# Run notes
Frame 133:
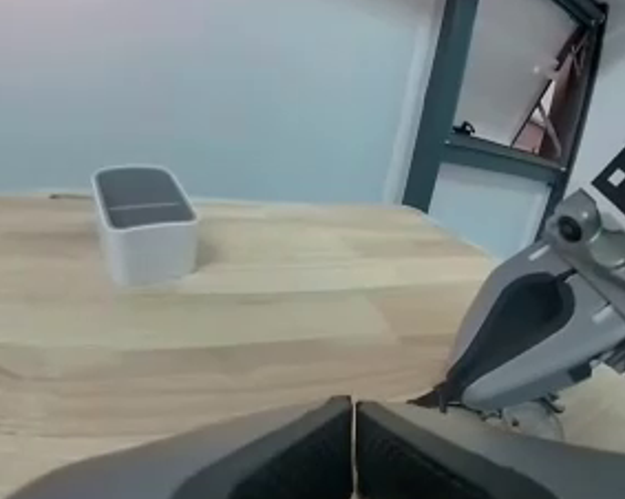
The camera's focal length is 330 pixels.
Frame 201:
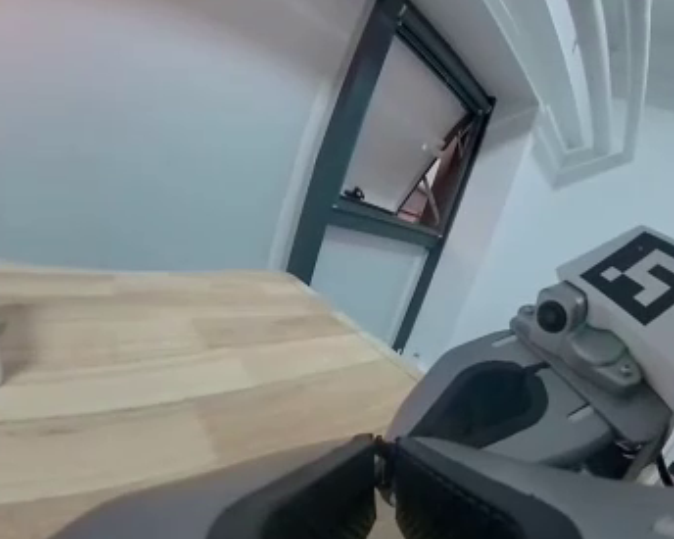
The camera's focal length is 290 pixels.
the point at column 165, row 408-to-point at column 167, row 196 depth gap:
59.5 cm
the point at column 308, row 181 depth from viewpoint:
108.7 cm
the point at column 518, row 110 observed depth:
138.8 cm
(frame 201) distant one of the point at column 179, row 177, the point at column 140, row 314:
the point at column 179, row 177
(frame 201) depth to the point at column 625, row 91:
117.4 cm
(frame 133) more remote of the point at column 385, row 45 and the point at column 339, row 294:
the point at column 385, row 45
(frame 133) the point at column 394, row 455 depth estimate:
8.1 cm
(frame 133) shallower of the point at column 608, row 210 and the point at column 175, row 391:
the point at column 608, row 210
